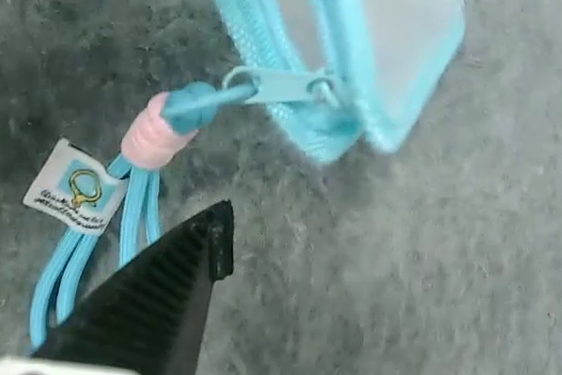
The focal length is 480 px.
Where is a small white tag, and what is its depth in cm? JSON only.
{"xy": [73, 189], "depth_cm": 18.3}
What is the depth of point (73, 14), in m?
0.196
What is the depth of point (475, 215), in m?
0.279
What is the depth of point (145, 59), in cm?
20.7
